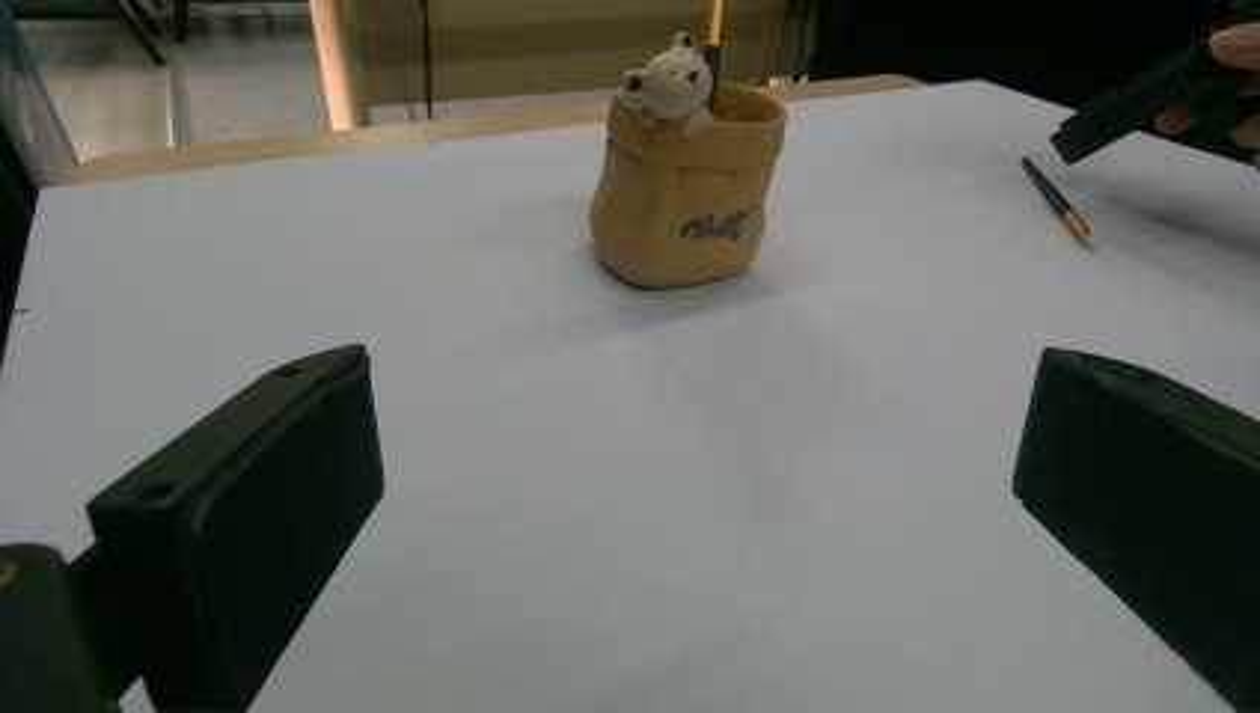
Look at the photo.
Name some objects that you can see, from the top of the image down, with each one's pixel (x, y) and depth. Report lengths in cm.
brown pen holder: [667, 209], 27.4 cm
black pencil: [1068, 215], 40.0 cm

